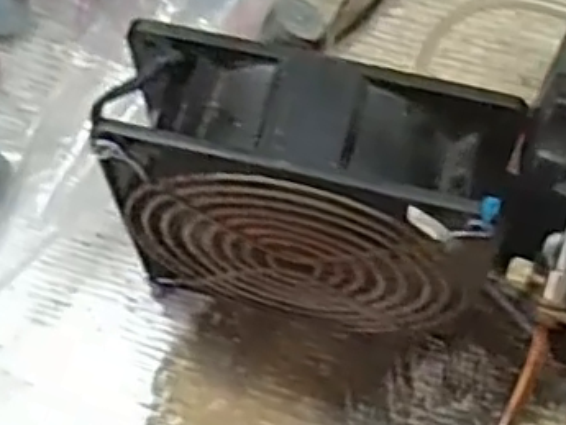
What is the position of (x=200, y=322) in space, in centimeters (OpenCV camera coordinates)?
(-3.2, 4.3, 35.7)

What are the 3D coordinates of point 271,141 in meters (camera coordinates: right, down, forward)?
(-0.003, -0.020, 0.256)

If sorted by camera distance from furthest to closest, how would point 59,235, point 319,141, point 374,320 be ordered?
point 59,235, point 374,320, point 319,141

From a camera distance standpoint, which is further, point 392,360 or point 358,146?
point 392,360

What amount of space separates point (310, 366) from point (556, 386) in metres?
0.10

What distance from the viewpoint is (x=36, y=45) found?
410mm

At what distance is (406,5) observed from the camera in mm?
424

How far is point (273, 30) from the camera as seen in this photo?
39.6 centimetres

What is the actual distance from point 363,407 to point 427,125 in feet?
0.40

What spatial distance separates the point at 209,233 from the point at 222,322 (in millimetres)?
69

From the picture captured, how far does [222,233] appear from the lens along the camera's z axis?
0.970ft

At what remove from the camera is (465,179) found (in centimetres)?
26.3

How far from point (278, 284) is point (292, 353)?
0.04 meters

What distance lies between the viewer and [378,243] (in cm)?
27.2

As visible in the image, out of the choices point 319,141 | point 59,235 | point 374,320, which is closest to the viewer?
point 319,141

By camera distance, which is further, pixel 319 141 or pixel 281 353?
pixel 281 353

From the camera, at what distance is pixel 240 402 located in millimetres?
342

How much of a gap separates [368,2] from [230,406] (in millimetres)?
196

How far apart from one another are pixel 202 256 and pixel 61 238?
7.7 centimetres

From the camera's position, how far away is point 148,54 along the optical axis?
275 mm

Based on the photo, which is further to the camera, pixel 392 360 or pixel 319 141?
pixel 392 360

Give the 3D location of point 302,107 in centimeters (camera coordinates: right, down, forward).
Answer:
(0.6, -3.0, 26.1)

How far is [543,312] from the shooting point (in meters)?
0.23
